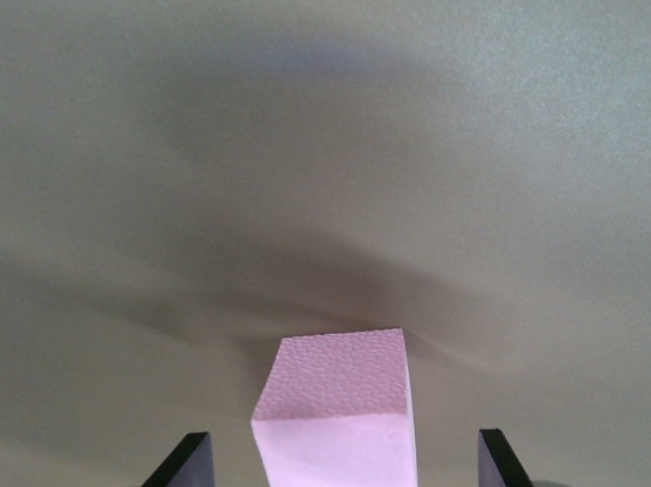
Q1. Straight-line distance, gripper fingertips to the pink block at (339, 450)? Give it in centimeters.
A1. 0.7cm

